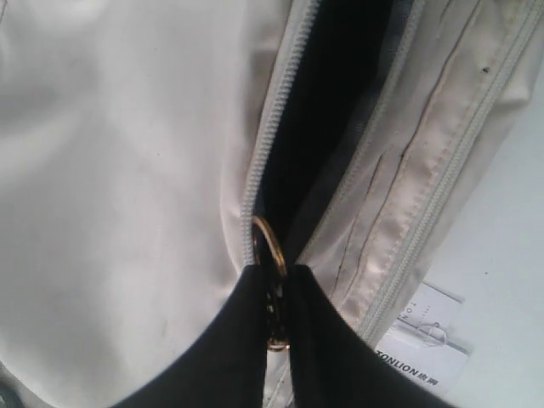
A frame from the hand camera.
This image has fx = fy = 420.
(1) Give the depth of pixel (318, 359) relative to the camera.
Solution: From the lens, pixel (318, 359) is about 7.1 centimeters away.
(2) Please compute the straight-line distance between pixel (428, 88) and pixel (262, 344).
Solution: The direct distance between pixel (428, 88) and pixel (262, 344) works out to 11.8 centimeters.
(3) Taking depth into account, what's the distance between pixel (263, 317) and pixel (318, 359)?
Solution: Pixel (318, 359) lies at a distance from pixel (263, 317) of about 1.8 centimeters.
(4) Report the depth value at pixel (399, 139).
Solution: Pixel (399, 139) is at a depth of 16.3 centimeters.
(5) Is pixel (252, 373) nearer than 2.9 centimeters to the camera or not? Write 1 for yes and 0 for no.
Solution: 0
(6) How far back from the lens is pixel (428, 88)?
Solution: Pixel (428, 88) lies at roughly 15.5 centimeters from the camera.
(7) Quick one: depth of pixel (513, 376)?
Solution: From the lens, pixel (513, 376) is about 31.7 centimeters away.
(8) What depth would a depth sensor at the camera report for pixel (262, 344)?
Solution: The range from the camera to pixel (262, 344) is 7.6 centimeters.
